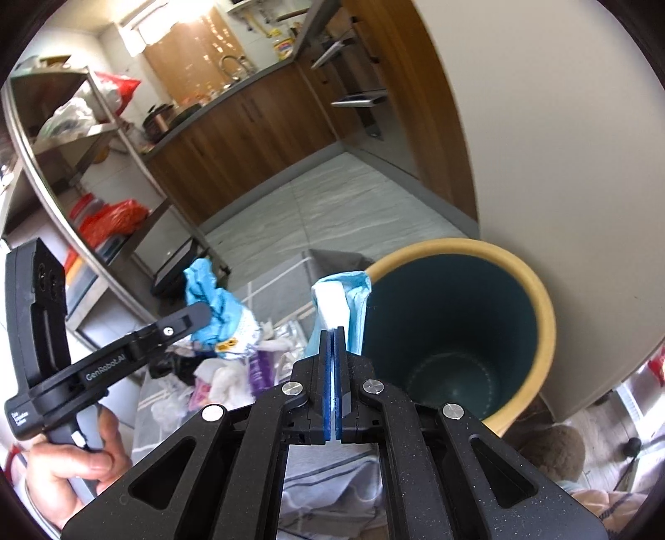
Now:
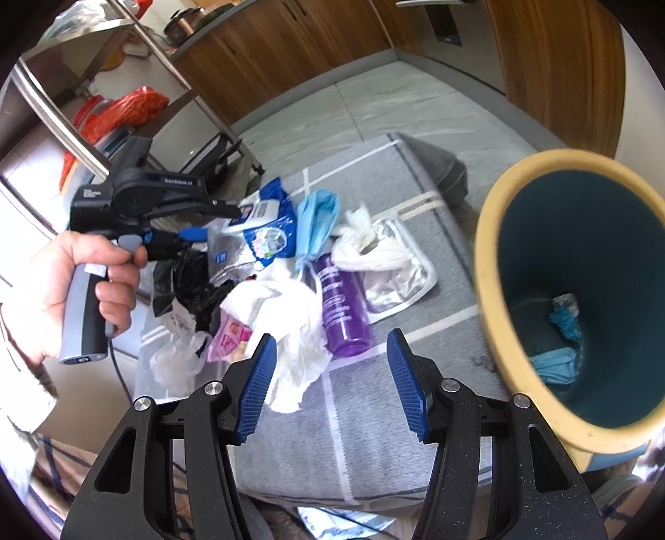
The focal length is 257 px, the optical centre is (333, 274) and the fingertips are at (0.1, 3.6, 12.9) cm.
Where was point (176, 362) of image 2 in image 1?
[169, 411]
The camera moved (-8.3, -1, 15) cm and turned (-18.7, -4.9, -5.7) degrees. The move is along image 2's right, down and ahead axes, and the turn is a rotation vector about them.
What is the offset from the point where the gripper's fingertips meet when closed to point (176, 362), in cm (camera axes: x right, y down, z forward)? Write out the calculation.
Same point in image 1: (169, 411)
Lens distortion: too large to triangulate
Depth by eye ~ 23.6 cm
Right of the camera ~ -17.7 cm
Down from the camera ~ 9.8 cm
Offset = (right, down, depth) - fingertips = (-17.7, 9.8, 23.6) - (0.1, 3.6, 12.9) = (-17.8, 6.2, 10.7) cm
Between the fingers? no
